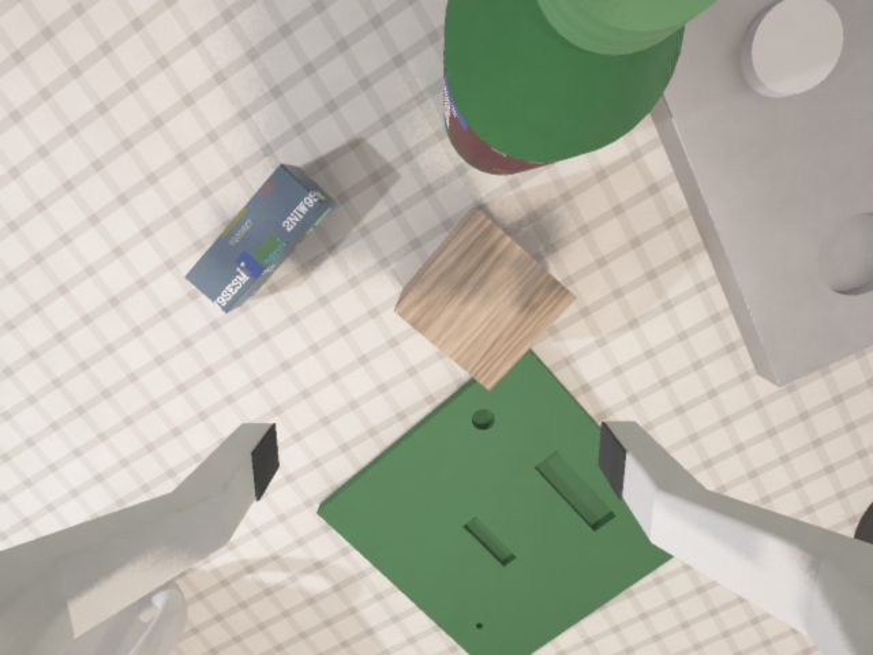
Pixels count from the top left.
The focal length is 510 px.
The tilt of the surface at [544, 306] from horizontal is 0°.
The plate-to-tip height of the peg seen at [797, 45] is 8 millimetres.
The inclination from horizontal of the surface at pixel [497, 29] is 66°.
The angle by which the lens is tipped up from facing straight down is 15°.
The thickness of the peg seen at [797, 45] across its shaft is 37 millimetres.
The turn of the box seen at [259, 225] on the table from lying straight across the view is 46°.
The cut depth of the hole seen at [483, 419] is 7 millimetres.
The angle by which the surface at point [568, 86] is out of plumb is 24°.
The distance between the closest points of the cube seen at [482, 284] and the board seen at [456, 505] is 7 millimetres.
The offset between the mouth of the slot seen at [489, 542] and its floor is 5 millimetres.
